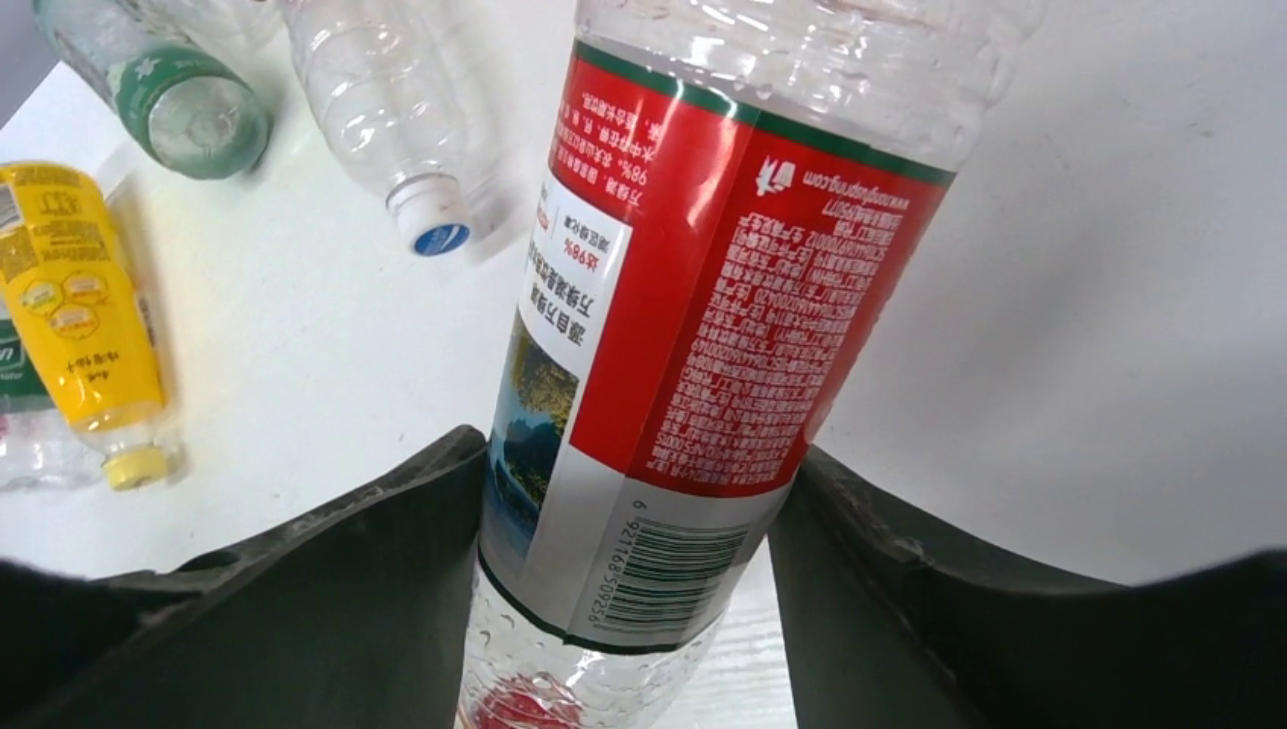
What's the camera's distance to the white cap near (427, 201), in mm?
271
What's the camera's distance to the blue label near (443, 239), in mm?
281
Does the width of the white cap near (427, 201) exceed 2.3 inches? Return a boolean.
False
